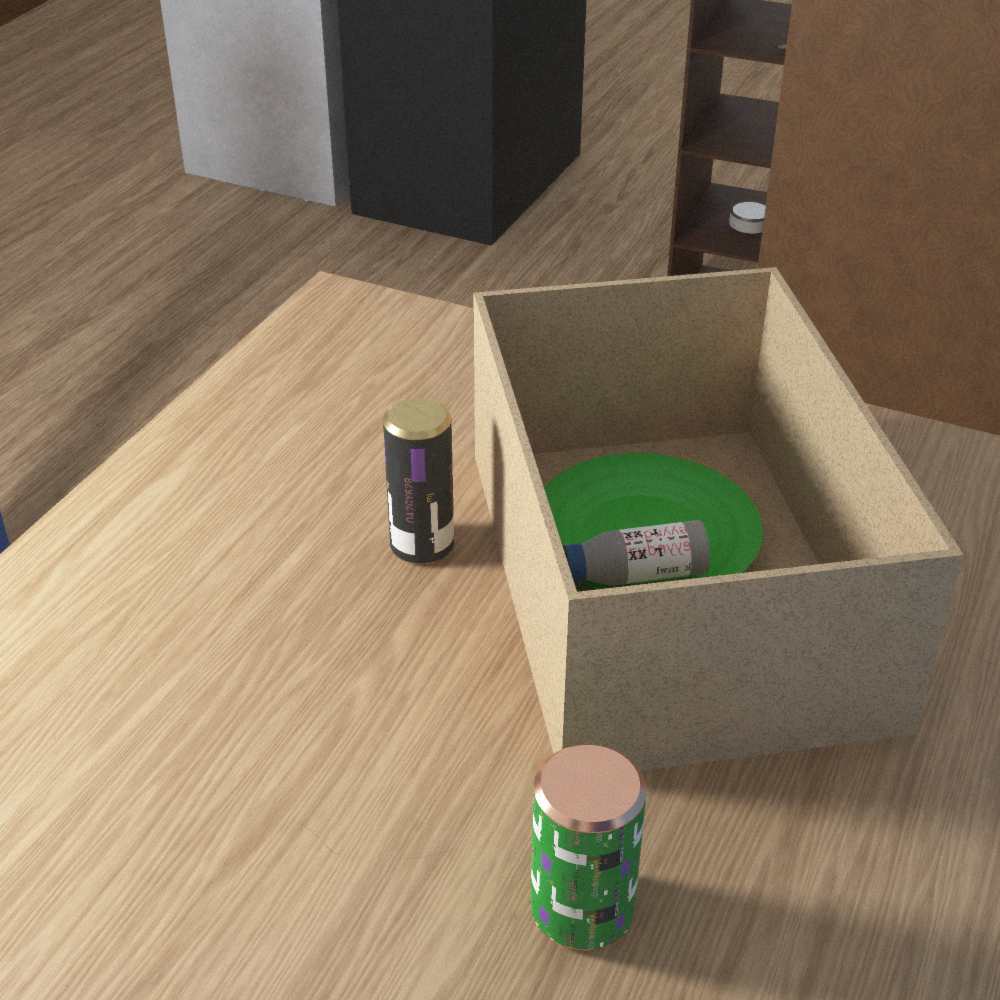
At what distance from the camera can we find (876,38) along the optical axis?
220.4cm

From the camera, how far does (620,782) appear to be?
837mm

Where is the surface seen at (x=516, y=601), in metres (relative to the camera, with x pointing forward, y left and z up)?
(1.120, -0.013, -0.079)

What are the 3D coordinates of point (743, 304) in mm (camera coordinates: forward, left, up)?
(1227, -208, 167)

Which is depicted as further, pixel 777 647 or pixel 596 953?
pixel 777 647

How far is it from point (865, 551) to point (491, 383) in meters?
0.315

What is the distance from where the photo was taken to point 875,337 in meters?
2.497

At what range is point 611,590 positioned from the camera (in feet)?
2.940

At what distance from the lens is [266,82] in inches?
132.66

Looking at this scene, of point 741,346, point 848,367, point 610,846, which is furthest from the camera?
point 848,367

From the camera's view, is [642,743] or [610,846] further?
[642,743]

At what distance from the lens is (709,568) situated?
45.35 inches

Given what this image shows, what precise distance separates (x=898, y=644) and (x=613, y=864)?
267 mm

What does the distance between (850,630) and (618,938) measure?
0.252 m

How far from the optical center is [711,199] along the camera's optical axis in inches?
121.13

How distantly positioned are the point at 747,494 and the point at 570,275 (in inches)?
81.17

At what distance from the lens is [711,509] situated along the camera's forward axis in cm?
121.2
